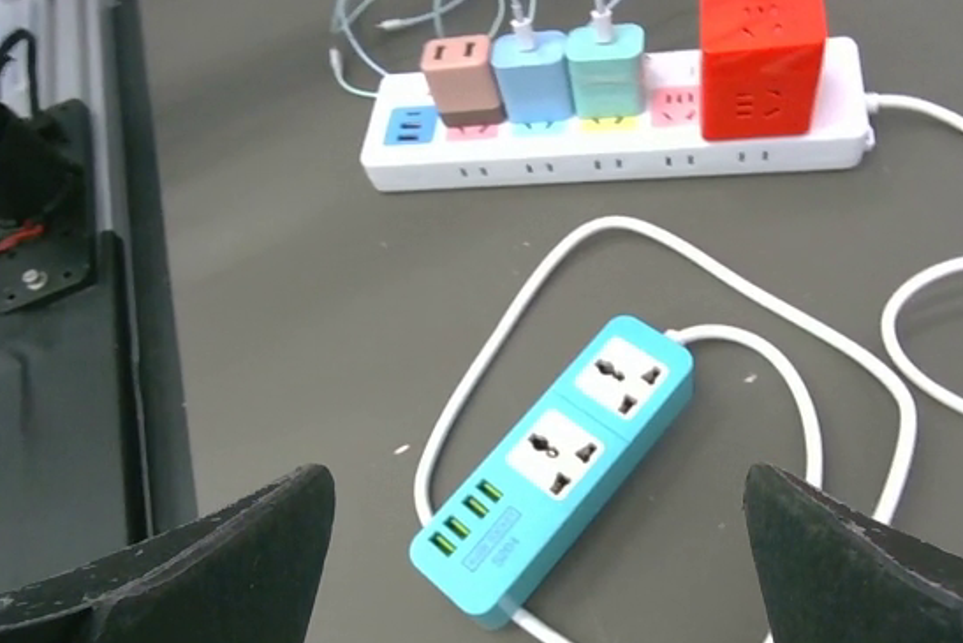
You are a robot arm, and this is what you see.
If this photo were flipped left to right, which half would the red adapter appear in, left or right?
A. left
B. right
A. left

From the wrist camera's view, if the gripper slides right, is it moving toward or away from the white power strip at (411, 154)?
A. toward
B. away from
B. away from

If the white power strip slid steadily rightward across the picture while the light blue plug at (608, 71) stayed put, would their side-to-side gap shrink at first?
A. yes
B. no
A. yes

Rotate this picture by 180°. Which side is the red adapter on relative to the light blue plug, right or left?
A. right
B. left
B. left

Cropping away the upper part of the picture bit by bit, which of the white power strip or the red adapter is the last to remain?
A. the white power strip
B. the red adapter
A. the white power strip

